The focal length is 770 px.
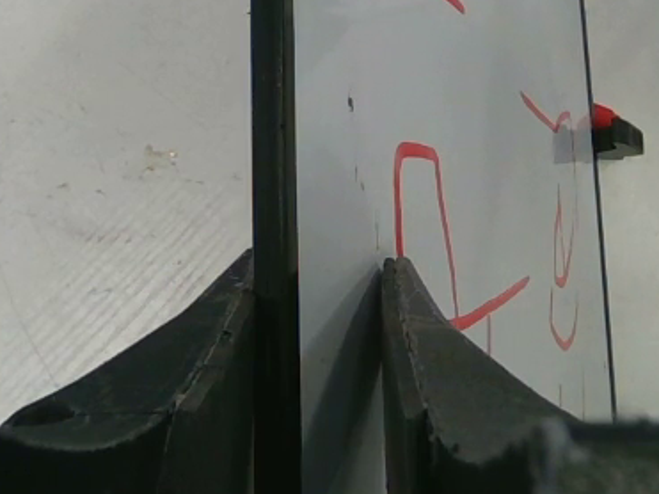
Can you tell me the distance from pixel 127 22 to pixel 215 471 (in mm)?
327

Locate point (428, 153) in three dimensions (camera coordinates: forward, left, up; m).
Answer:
(0.173, -0.023, 0.021)

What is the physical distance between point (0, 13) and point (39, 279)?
131 mm

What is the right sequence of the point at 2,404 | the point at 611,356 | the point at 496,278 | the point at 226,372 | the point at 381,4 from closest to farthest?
the point at 226,372, the point at 381,4, the point at 496,278, the point at 2,404, the point at 611,356

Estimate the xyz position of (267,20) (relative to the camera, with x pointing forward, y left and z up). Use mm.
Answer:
(120, 10, 36)

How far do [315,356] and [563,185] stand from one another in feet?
0.708

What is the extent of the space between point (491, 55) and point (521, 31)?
4.5 cm

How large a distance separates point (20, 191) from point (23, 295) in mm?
49

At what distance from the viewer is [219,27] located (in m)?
0.382

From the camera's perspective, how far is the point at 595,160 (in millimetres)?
380

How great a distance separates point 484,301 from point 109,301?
0.216 metres

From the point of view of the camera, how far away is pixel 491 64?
225mm

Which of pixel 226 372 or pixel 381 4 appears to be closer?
pixel 226 372

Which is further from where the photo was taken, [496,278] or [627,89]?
[627,89]

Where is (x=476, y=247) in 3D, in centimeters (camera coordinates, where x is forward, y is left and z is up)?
(20.0, -3.9, 0.0)

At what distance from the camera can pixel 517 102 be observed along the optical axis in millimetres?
251

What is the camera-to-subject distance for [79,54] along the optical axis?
0.371 metres

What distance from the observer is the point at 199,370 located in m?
0.091

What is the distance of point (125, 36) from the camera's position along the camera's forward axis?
1.230 feet

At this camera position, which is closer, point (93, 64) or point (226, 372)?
point (226, 372)

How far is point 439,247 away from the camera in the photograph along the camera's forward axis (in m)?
0.175

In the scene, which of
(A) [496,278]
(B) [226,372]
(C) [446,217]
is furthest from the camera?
(A) [496,278]

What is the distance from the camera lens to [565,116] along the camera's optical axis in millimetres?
320
